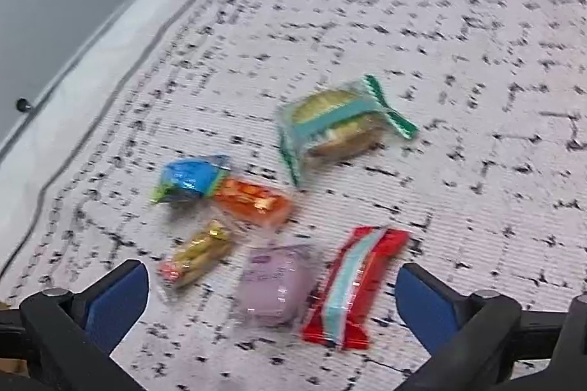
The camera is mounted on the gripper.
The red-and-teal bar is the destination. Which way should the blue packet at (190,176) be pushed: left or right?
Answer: Right.
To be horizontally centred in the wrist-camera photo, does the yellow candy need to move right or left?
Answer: Right.
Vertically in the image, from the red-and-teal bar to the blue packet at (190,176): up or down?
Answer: Up.
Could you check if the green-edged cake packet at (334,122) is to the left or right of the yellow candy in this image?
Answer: Right.
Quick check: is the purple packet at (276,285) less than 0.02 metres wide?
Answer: No.
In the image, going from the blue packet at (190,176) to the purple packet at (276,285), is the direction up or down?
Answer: Down.
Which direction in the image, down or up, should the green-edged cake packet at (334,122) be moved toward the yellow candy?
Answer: Down.
